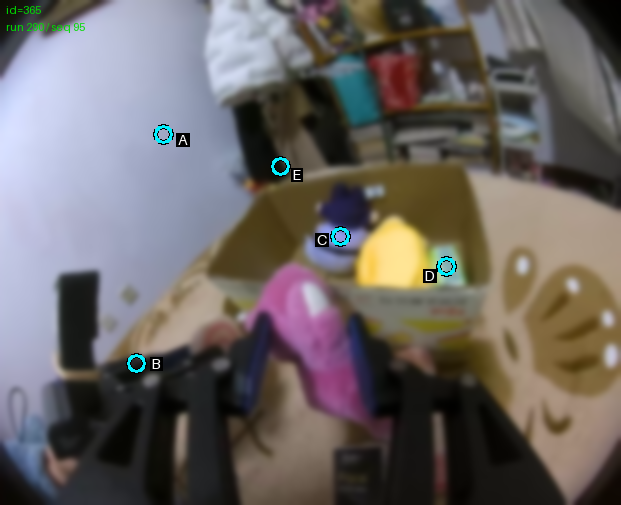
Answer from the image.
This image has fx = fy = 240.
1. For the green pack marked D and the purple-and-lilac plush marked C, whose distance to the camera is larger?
The purple-and-lilac plush
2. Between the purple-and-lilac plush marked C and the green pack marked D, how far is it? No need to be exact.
117 mm
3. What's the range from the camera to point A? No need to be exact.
952 mm
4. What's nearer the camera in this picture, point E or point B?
Point B
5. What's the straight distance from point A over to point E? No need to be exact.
660 mm
